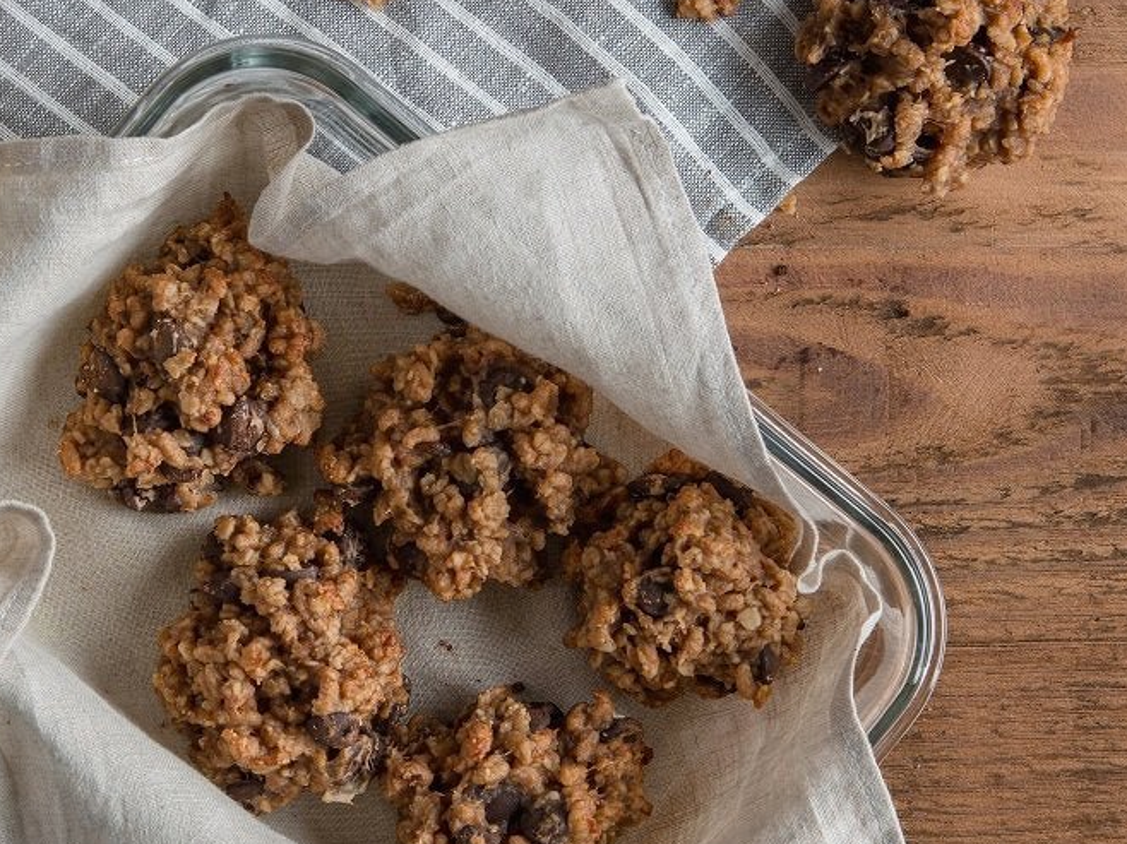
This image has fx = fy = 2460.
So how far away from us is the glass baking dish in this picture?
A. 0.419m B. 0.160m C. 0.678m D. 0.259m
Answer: A.
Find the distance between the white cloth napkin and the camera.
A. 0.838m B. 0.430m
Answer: B.
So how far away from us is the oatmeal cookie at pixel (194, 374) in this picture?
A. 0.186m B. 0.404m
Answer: B.
